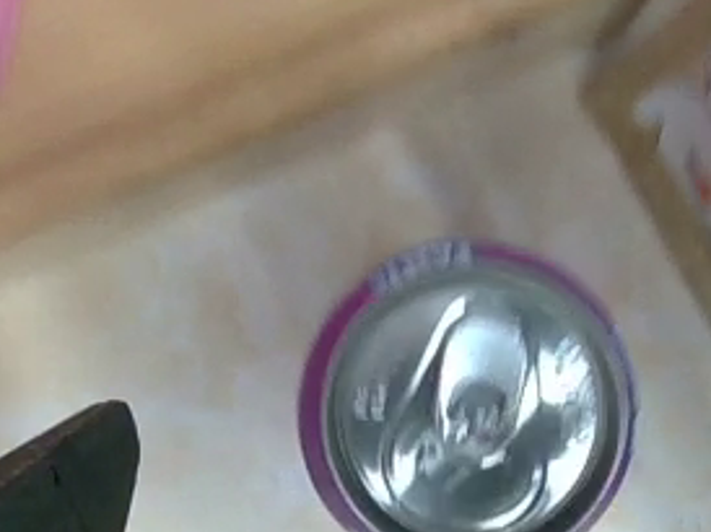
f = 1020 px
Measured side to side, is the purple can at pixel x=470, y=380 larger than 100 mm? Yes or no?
No
